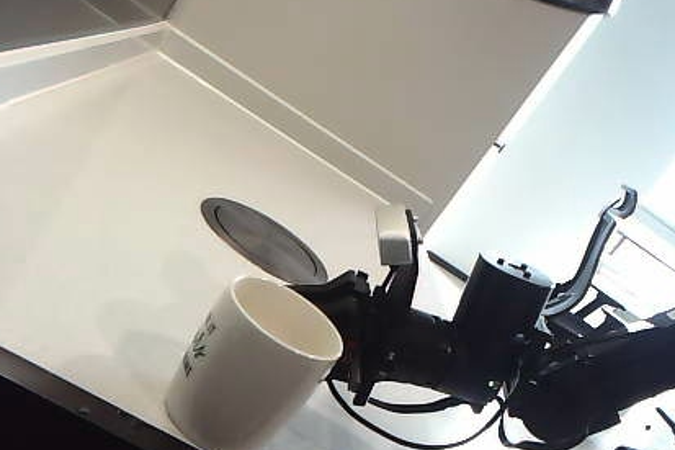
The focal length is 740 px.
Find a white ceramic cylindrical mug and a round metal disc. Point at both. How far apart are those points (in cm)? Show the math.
White ceramic cylindrical mug: pixel (262, 351), depth ≈ 44.8 cm
Round metal disc: pixel (247, 229), depth ≈ 85.0 cm
Difference across the image ≈ 11.2 cm
Depth difference = 85.0 - 44.8 = 40.2 cm
Distance = √(difference across the image² + depth difference²) = √(11.2² + 40.2²) = 41.7 cm
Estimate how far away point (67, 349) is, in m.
0.480
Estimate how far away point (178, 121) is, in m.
1.061
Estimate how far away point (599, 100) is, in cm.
365.0
